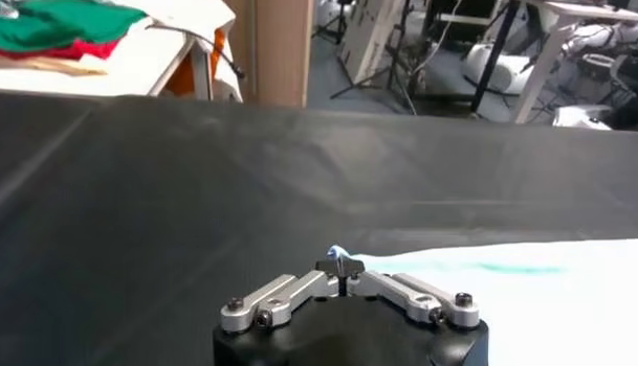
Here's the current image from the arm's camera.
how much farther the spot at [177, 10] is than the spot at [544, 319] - 455 mm
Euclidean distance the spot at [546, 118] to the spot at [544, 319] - 2453 mm
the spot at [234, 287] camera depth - 217 mm
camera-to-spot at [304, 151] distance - 339 mm
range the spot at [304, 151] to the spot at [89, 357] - 227 mm
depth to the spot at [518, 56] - 2555 mm
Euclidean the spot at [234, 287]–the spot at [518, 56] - 2989 mm
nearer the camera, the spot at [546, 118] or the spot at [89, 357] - The spot at [89, 357]
